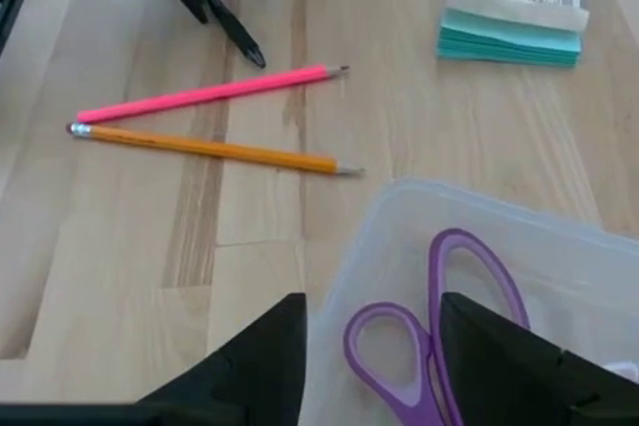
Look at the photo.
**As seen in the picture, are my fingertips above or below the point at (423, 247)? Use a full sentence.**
The fingertips appear below the point at (423, 247) in the picture.

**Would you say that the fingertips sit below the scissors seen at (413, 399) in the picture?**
No.

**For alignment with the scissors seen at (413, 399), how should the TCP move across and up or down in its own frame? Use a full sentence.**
Move the gripper 2.3 cm to the right and 7.1 cm down.

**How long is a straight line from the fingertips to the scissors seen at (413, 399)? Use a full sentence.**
Measured from the fingertips, the scissors seen at (413, 399) is 9.0 cm away.

